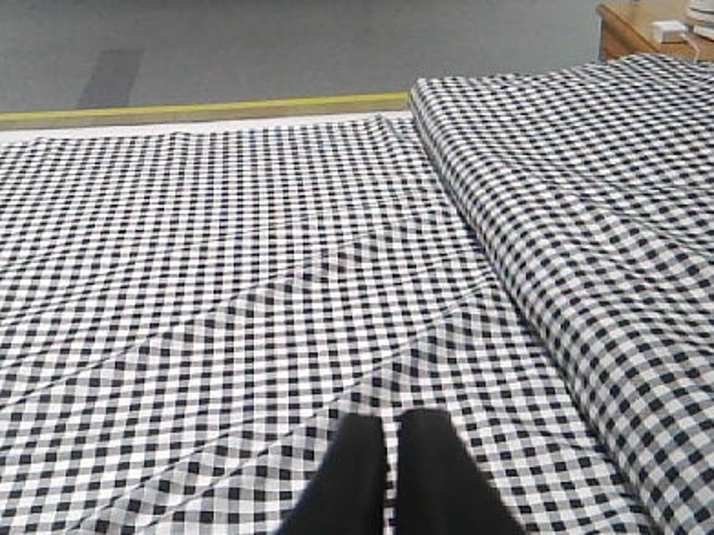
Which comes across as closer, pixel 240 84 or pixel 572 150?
pixel 572 150

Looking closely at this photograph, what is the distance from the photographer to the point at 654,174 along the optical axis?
106.7cm

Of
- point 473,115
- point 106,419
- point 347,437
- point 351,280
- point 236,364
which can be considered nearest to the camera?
point 347,437

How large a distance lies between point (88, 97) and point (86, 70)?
0.326 metres

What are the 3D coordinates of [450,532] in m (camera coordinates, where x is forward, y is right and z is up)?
(0.086, 0.009, -0.025)

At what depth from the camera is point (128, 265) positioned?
1087 mm

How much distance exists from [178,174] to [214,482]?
660 mm

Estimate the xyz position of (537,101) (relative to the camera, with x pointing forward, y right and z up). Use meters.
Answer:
(1.312, 0.264, 0.243)

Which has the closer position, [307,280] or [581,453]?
[581,453]

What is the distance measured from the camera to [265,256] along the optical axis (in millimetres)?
1091

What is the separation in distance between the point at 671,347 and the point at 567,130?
1.713 feet

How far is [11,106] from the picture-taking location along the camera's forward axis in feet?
10.355

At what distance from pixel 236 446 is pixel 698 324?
417 millimetres

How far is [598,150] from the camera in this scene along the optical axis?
45.03 inches

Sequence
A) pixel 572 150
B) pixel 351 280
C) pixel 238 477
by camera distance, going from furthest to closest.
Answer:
pixel 572 150 > pixel 351 280 > pixel 238 477

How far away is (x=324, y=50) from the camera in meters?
3.623

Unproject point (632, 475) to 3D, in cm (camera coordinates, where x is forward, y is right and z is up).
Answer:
(69.9, 21.3, -16.1)

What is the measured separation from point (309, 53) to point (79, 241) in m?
2.567

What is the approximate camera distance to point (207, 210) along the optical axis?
1.206m

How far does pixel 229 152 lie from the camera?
4.536ft

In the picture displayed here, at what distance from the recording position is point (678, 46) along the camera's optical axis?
5.803ft

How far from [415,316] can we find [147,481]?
1.115 feet

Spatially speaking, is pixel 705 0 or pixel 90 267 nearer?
pixel 90 267
